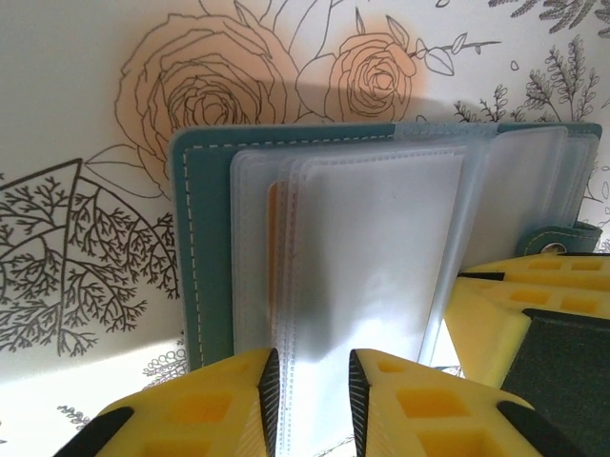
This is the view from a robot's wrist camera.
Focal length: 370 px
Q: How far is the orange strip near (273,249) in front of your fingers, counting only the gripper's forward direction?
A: 0.6cm.
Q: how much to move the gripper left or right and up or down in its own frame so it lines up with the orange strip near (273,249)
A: Left by 1.0cm / up by 3.0cm.
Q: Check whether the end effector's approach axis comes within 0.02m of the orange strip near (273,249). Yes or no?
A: No.
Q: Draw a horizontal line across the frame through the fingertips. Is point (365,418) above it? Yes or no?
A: No.
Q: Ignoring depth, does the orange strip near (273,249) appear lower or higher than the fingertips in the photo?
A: Higher.
